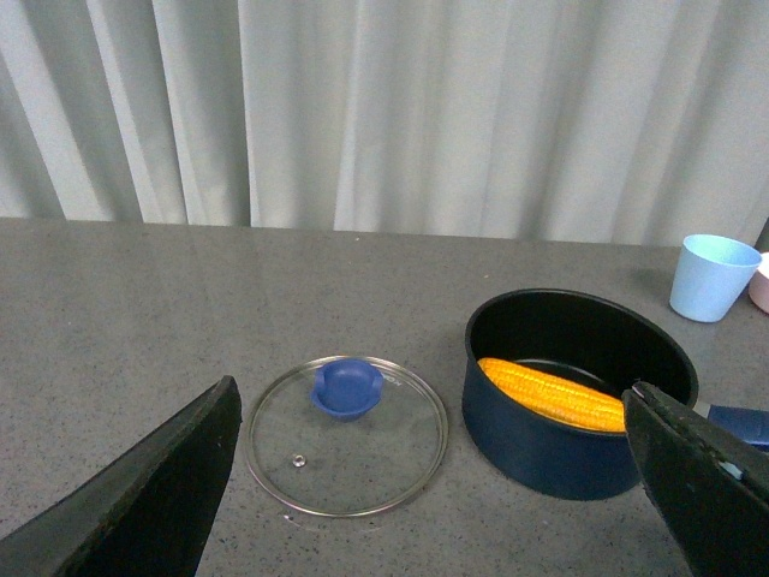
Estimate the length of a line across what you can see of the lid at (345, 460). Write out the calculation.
Physical size ≈ 12.2 cm
Endpoints: (345, 356), (345, 518)
Size in pixels = 518 − 356 = 162 px
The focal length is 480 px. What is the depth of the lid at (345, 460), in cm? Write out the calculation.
Depth = focal length × physical size ÷ size in pixels = 480 × 12.2 ÷ 162 = 36.1 cm
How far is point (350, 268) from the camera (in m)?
0.647
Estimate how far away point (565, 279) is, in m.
0.629
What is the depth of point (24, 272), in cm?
62.3
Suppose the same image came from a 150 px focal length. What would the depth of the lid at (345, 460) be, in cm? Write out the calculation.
Depth = focal length × physical size ÷ size in pixels = 150 × 12.2 ÷ 162 = 11.3 cm
